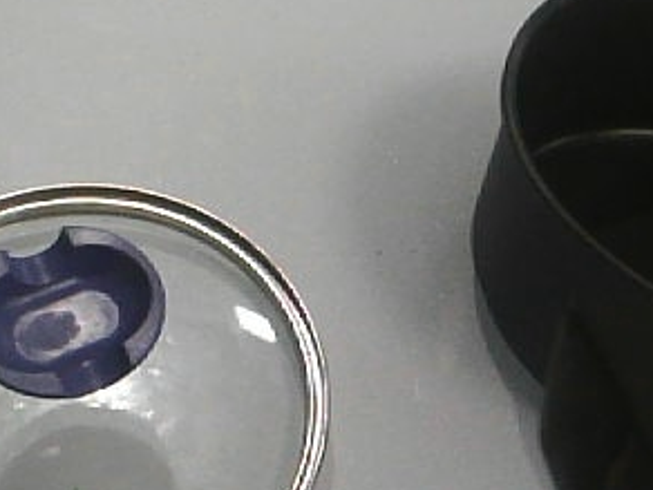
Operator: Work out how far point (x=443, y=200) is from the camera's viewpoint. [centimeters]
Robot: ~44.5 cm
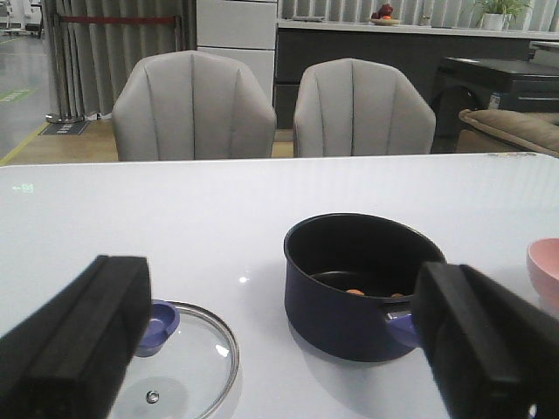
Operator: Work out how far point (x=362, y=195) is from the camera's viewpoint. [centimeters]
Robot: ~81.9 cm
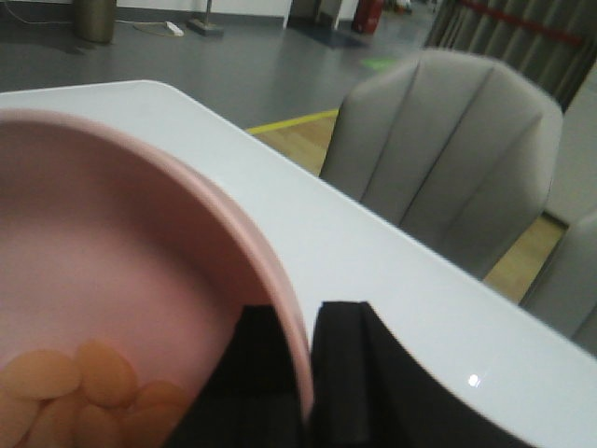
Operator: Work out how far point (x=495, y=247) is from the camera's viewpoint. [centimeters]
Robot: ~91.7 cm
